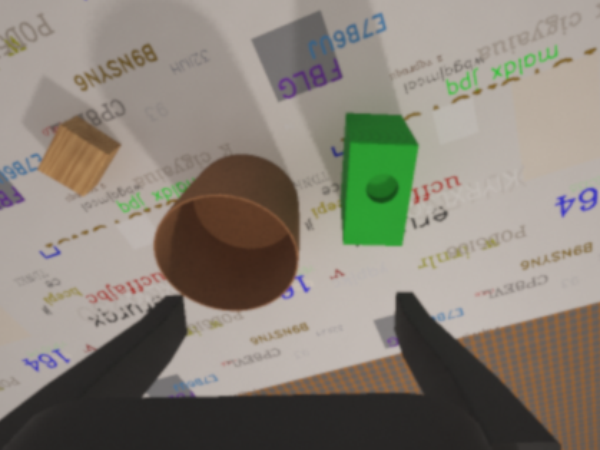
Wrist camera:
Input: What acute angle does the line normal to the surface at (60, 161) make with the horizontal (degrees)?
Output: 90 degrees.
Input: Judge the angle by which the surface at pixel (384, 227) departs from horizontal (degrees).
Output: 0 degrees.
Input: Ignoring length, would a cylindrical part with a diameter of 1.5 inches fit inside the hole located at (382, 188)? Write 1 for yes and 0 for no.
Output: 0
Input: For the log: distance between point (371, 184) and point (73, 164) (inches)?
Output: 7.4 inches.
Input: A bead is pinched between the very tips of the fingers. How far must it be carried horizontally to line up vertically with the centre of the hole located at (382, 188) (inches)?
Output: 1.8 inches.
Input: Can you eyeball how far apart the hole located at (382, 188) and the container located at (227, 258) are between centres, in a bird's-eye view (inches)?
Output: 3.8 inches.
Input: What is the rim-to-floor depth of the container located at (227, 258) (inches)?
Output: 2.5 inches.
